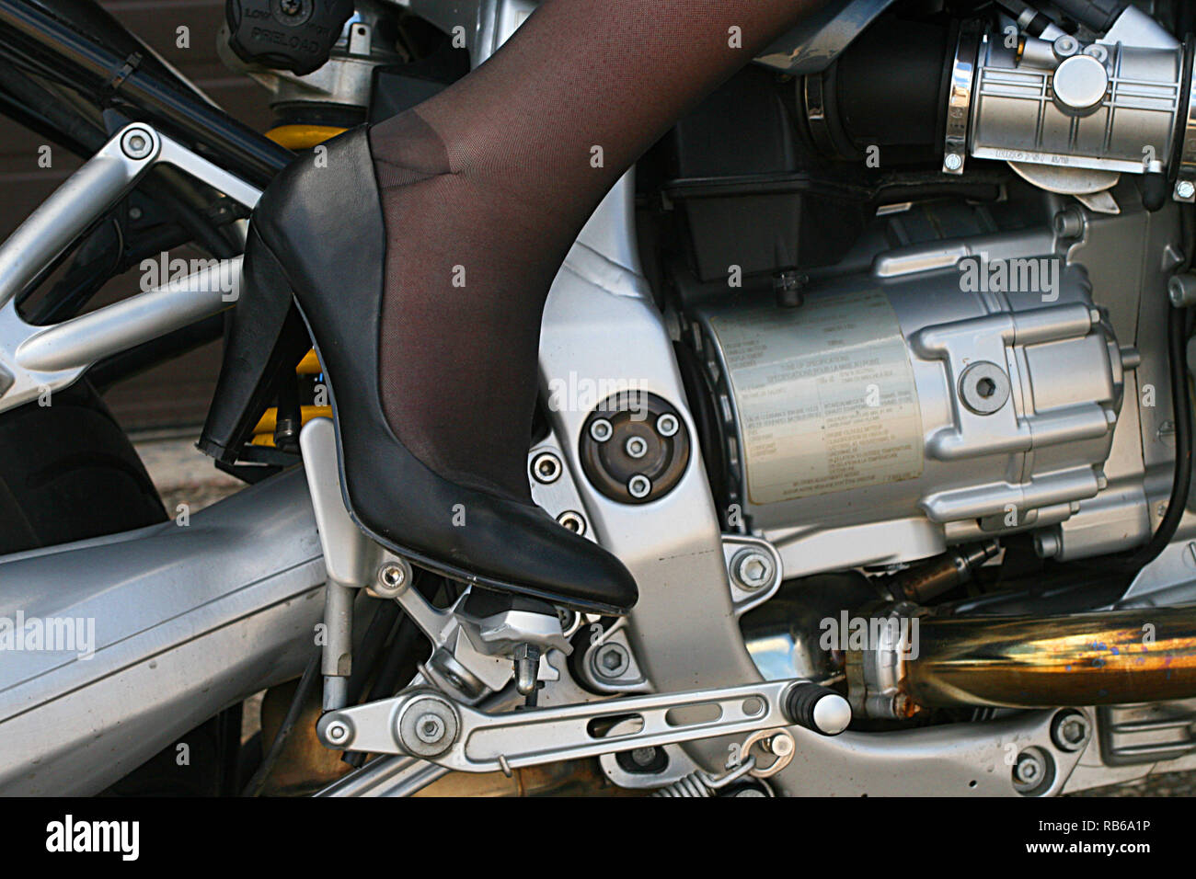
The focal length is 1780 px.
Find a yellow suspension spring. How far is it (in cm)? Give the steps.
Location: (310, 358)
Endpoints: (271, 446), (305, 126)
Size in pixels = √((305 - 271)² + (446 - 126)²) = 322 px
True size ≈ 16.9 cm
Depth = focal length · true size / size in pixels = 1780 · 16.9 / 322 = 93.4 cm
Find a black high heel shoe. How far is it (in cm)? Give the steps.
Location: (373, 461)
Endpoints: (255, 210), (578, 608)
Size in pixels = √((578 - 255)² + (608 - 210)²) = 513 px
True size ≈ 23.4 cm
Depth = focal length · true size / size in pixels = 1780 · 23.4 / 513 = 81.2 cm
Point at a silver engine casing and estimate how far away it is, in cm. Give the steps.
Location: (921, 414)
Endpoints: (728, 442), (1161, 357)
Size in pixels = √((1161 - 728)² + (442 - 357)²) = 441 px
True size ≈ 22.7 cm
Depth = focal length · true size / size in pixels = 1780 · 22.7 / 441 = 91.6 cm
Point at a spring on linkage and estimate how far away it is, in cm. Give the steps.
Location: (705, 782)
Endpoints: (653, 795), (754, 767)
Size in pixels = √((754 - 653)² + (795 - 767)²) = 105 px
True size ≈ 5.5 cm
Depth = focal length · true size / size in pixels = 1780 · 5.5 / 105 = 93.2 cm
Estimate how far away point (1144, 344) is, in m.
0.963
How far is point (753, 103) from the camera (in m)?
0.889
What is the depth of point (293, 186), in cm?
82.0
